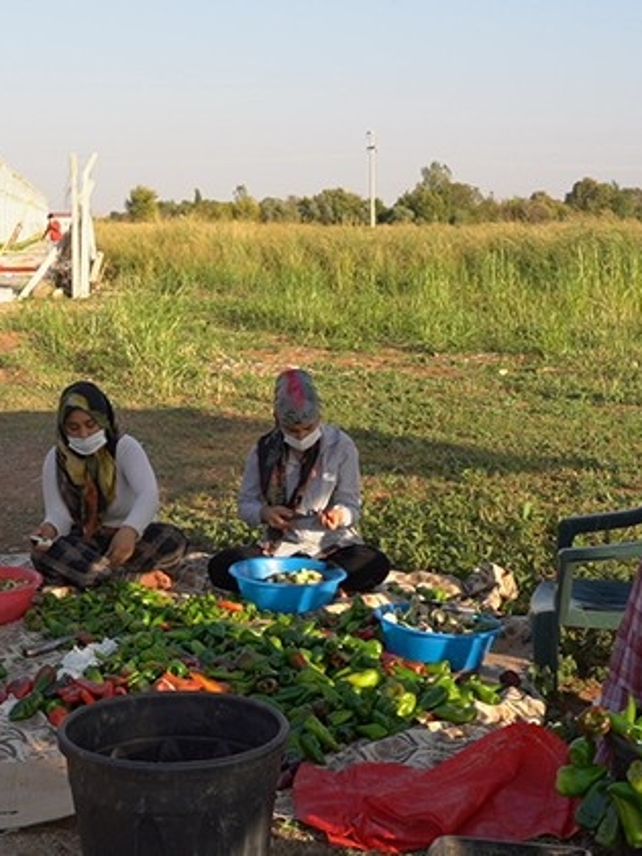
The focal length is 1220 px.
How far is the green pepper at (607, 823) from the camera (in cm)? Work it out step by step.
Edges: (612, 797), (601, 845)
Physical size ≈ 10.1 cm
Apparent size = √((612 - 601)² + (845 - 797)²) = 49 px
Depth = focal length × physical size / apparent size = 1220 × 10.1 / 49 = 251.5 cm
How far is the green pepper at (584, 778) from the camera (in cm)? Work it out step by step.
Edges: (556, 777), (605, 777)
Physical size ≈ 10.3 cm
Apparent size = 605 - 556 = 49 px
Depth = focal length × physical size / apparent size = 1220 × 10.3 / 49 = 256.4 cm
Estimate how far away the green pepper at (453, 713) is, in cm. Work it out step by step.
Edges: (428, 710), (477, 710)
Physical size ≈ 15.5 cm
Apparent size = 477 - 428 = 49 px
Depth = focal length × physical size / apparent size = 1220 × 15.5 / 49 = 385.9 cm
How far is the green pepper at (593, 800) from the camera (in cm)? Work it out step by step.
Edges: (605, 779), (579, 826)
Physical size ≈ 11.2 cm
Apparent size = √((605 - 579)² + (826 - 779)²) = 54 px
Depth = focal length × physical size / apparent size = 1220 × 11.2 / 54 = 253.0 cm
